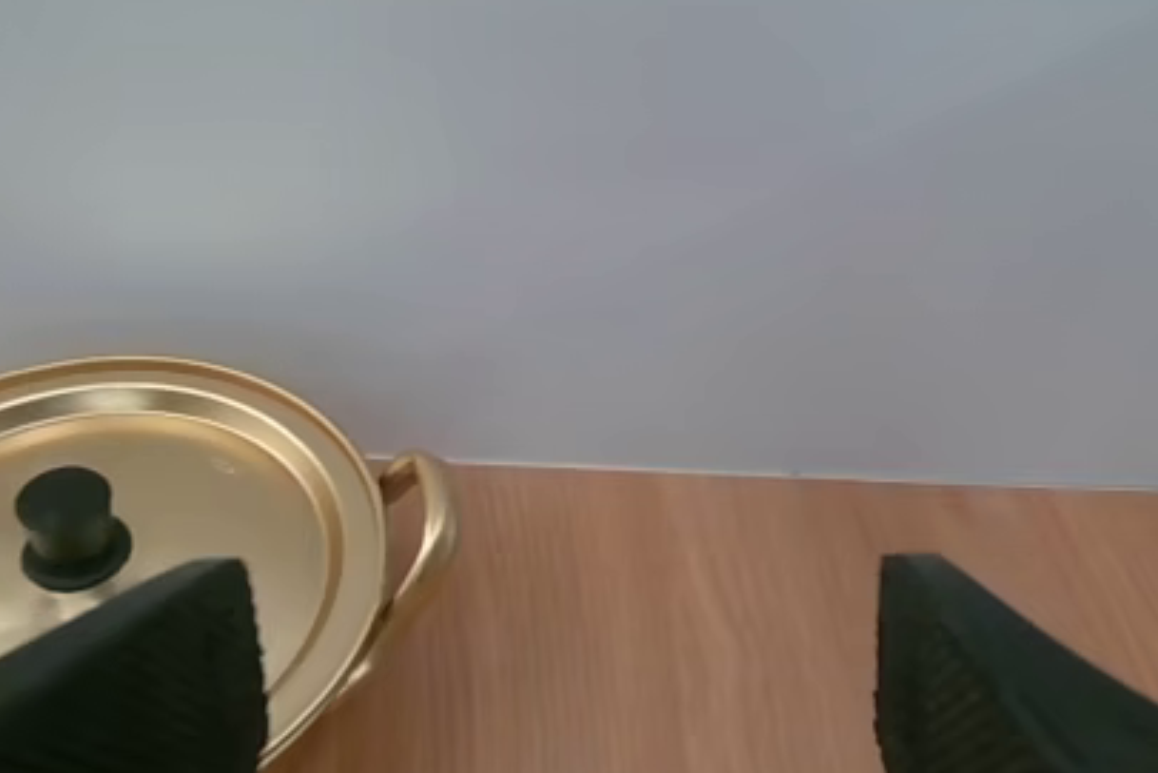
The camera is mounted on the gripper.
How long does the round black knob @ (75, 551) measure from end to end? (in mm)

34 mm

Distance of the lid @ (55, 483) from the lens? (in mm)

308 mm

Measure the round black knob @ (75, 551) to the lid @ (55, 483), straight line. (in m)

0.020 m

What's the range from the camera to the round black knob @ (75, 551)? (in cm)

30.9 cm

